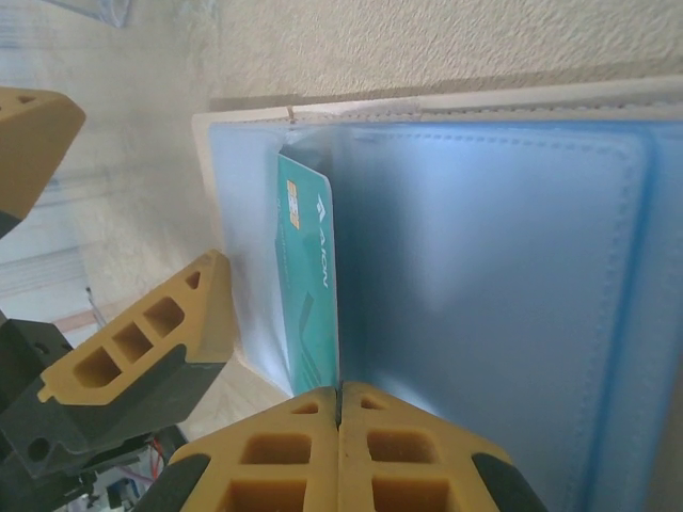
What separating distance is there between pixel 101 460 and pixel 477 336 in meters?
0.125

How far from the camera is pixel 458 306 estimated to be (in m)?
0.084

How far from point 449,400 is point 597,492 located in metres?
0.031

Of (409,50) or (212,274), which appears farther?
(212,274)

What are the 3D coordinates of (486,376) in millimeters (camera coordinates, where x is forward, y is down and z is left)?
(83, 24, -29)

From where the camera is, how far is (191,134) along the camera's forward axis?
17.5cm

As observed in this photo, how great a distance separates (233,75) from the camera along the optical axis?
136 millimetres

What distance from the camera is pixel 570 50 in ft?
0.198

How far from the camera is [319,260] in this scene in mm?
99

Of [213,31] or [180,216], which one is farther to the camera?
[180,216]

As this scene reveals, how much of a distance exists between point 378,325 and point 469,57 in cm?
6.4

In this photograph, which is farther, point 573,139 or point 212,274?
point 212,274

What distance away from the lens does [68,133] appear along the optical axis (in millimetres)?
182

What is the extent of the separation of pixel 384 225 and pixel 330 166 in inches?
0.88

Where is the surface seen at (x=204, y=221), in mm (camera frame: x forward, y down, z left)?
(190, -15, 61)

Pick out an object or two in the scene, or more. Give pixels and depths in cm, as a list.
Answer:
- teal card [312,288]: 10.6 cm
- card holder [480,266]: 7.7 cm

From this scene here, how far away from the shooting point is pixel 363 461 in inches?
2.43

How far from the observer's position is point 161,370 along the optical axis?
12.2 centimetres
